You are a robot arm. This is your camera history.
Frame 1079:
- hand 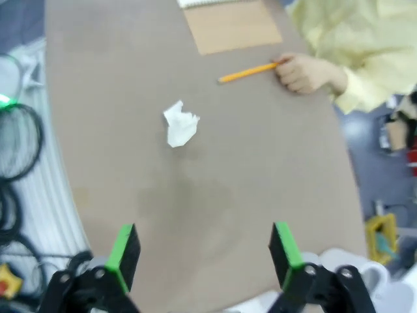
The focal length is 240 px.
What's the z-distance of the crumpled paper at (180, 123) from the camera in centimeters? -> 42.9 cm.
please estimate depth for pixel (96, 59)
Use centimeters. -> 42.6 cm.
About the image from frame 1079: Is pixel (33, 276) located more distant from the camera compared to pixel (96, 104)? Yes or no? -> Yes.
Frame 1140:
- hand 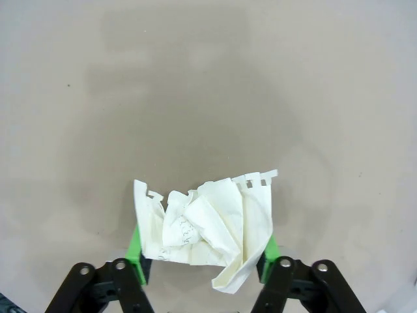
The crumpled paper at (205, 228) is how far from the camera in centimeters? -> 11.5 cm.
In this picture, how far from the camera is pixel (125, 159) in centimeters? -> 13.2 cm.
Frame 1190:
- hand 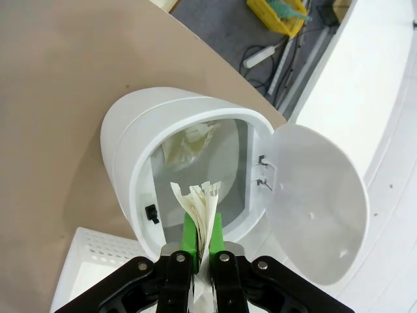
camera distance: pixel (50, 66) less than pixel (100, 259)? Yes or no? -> Yes.
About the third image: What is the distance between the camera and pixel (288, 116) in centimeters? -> 175.5 cm.
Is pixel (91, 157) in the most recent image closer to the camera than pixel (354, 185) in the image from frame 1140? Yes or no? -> No.
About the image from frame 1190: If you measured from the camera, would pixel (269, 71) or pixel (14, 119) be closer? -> Pixel (14, 119).
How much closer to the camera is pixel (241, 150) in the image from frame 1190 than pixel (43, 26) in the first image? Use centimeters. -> 98.6 cm.
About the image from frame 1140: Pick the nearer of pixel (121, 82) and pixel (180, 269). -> Pixel (121, 82).
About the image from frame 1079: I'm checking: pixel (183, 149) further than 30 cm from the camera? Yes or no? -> Yes.
